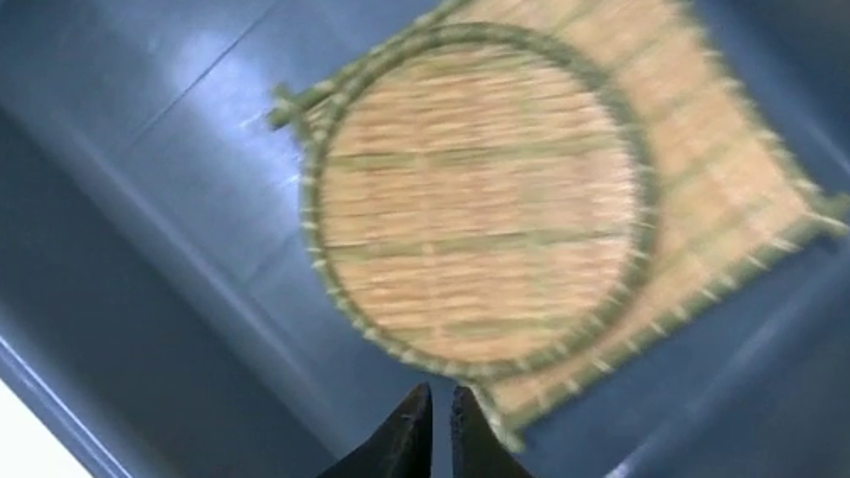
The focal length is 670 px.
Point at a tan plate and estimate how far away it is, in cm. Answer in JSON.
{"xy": [479, 200], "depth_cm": 35.9}
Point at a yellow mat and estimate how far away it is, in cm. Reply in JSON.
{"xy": [707, 166], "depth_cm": 35.6}
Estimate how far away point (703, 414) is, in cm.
35.2
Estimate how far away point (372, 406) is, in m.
0.367
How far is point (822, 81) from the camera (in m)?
0.328
